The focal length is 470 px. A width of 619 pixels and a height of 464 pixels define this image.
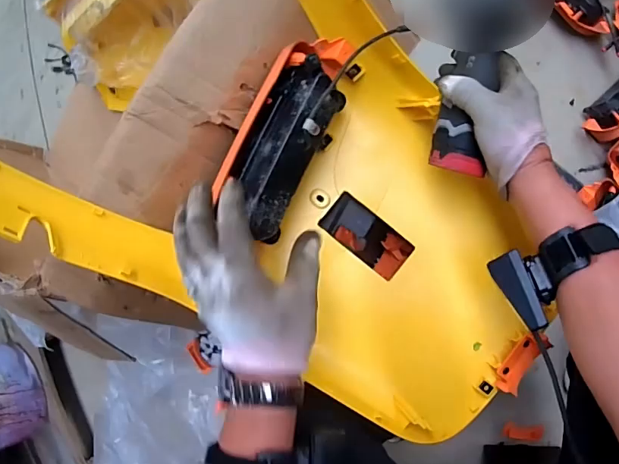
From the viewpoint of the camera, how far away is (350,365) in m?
0.47

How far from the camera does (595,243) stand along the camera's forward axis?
0.975 feet

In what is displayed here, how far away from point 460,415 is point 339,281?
0.658 feet

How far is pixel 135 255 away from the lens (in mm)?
437

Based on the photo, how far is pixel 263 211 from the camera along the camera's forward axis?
44.6cm

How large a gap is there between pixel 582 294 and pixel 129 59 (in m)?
1.00

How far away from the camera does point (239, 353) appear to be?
0.34m

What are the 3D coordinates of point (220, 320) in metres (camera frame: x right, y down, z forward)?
(-0.067, 0.065, 0.339)

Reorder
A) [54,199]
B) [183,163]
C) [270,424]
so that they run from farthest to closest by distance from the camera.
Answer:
[183,163] > [54,199] > [270,424]

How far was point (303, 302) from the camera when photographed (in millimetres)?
347

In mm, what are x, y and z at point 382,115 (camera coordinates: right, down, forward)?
(79, -129, 499)

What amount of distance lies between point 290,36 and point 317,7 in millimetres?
43

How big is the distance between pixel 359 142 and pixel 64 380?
108.4 cm

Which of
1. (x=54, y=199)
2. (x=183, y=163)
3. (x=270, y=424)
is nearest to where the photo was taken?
(x=270, y=424)

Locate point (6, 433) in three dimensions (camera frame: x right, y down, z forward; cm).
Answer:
(-77.0, 47.8, 90.1)

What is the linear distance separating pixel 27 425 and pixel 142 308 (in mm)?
802

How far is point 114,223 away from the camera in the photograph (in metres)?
0.44

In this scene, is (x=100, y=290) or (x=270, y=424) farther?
(x=100, y=290)

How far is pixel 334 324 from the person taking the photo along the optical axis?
1.609 ft

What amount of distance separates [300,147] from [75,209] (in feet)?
0.75

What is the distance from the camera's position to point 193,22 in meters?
0.43

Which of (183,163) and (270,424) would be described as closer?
(270,424)

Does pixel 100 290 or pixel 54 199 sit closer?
pixel 54 199
